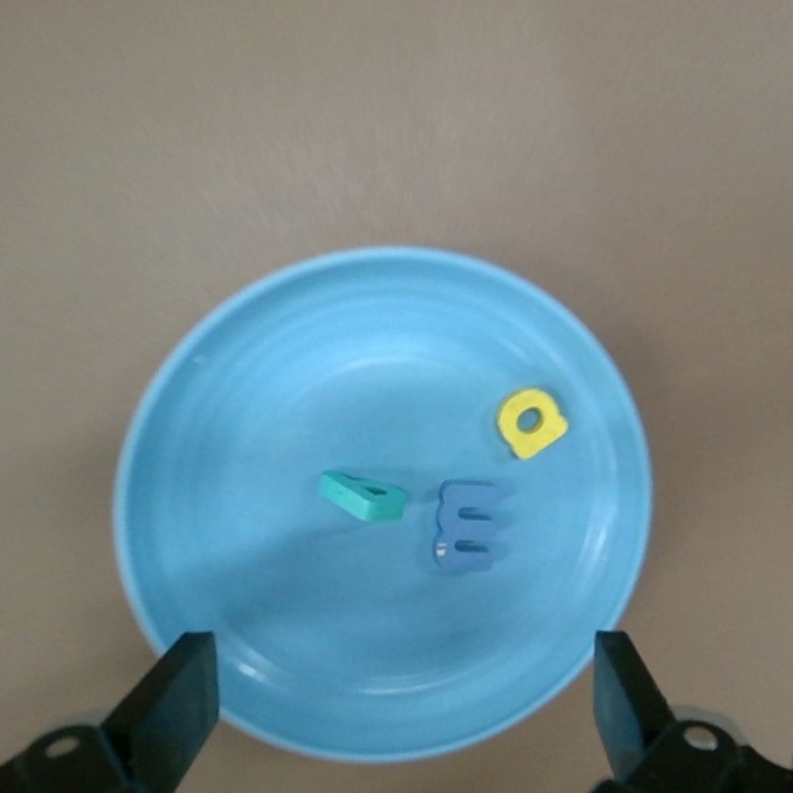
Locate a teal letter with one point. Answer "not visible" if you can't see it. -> [360, 494]
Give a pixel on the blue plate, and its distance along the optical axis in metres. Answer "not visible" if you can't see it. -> [212, 498], 0.241 m
